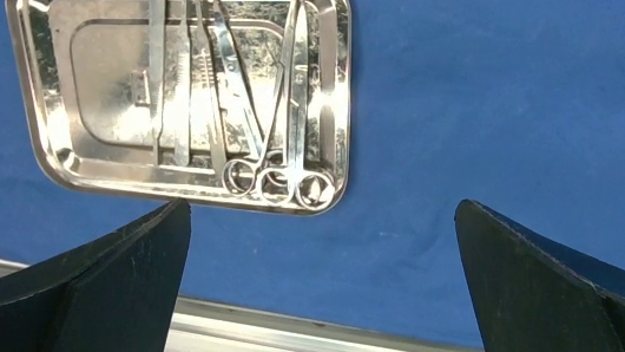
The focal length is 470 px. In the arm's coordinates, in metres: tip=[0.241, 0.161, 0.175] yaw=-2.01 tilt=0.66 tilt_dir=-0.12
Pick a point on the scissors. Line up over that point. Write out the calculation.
Scissors: pixel (308, 187)
Spot straight below the gripper: (382, 122)
Gap right in the image ≈ -0.049 m
Gap up in the image ≈ -0.047 m
Image right, in the arm's axes = (cos(yaw), sin(yaw)) = (cos(-2.01), sin(-2.01)) = (-0.425, -0.905)
Image up, in the arm's axes = (-sin(yaw), cos(yaw)) = (0.905, -0.425)
Move = gap right × image right + gap up × image up = -0.049 × (-0.425, -0.905) + (-0.047) × (0.905, -0.425) = (-0.022, 0.064) m
New position = tip + move = (0.241, 0.161) + (-0.022, 0.064) = (0.219, 0.225) m
Distance to move = √((-0.022)² + 0.064²) = 0.068 m
Lined up before the move (within 0.02 m)? 0.068 ≥ 0.02, so no
